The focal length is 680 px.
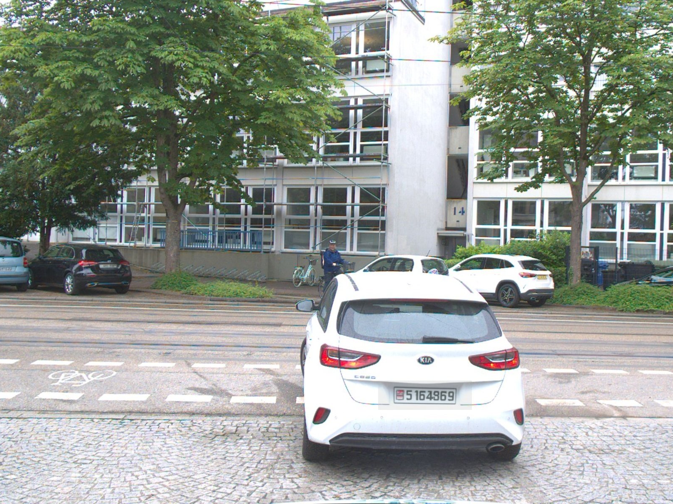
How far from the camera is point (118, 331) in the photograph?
1231 centimetres

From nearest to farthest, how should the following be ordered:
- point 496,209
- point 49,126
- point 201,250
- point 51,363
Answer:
point 51,363
point 49,126
point 201,250
point 496,209

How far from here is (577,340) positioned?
1259 cm

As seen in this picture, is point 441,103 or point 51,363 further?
point 441,103

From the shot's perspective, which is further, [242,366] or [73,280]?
[73,280]

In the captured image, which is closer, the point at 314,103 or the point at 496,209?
the point at 314,103

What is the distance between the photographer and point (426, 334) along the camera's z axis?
5.12 meters

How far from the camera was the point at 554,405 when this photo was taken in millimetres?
7638

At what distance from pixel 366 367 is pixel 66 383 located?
4.74 m

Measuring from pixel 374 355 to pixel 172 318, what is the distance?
1041cm

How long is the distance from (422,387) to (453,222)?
3171 cm

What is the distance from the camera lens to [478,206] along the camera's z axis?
3588cm

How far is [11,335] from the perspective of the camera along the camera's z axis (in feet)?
37.7

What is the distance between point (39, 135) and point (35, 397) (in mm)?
16759

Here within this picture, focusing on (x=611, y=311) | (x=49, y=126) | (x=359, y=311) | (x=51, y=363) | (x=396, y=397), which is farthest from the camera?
(x=49, y=126)

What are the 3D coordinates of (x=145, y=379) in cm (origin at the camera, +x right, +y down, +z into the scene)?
(-234, 149, 845)

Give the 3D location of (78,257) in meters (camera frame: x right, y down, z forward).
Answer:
(-7.46, 0.16, 20.01)

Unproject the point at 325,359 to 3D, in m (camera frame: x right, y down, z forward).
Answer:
(-0.08, 0.78, 5.14)

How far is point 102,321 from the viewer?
45.2 ft

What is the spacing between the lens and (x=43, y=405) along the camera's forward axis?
729 cm

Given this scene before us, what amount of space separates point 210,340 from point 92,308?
646cm

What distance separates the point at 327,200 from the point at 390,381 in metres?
31.0

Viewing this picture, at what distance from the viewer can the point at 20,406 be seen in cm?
724
